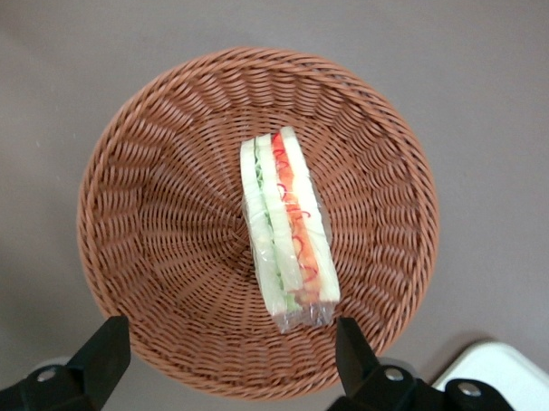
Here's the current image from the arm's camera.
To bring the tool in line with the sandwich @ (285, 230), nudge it right.
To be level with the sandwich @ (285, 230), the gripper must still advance 7.4 cm.
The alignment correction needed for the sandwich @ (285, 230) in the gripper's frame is 2.9 cm right and 2.7 cm up.
